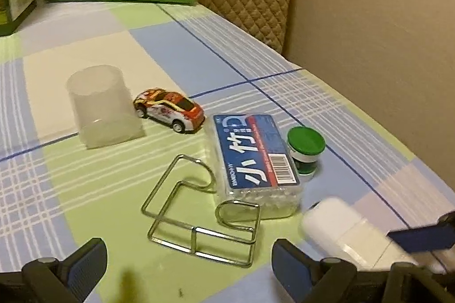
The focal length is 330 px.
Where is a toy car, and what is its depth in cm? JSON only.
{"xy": [172, 109], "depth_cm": 27.6}
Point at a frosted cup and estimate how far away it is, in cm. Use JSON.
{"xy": [106, 117], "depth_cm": 27.6}
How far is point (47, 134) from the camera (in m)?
0.271
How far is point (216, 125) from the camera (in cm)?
24.4
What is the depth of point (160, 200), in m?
0.231
